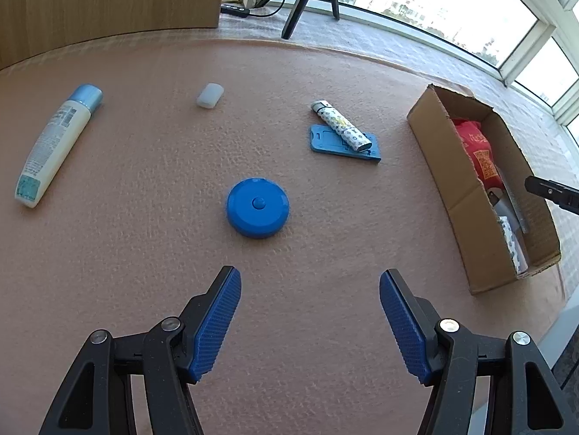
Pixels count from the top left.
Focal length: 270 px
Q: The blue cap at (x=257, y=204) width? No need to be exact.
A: 0.05 m
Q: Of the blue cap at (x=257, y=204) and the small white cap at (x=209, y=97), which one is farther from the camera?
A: the small white cap
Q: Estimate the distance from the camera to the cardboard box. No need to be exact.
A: 0.23 m
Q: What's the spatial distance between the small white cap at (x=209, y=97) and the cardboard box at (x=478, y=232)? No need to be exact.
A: 0.31 m
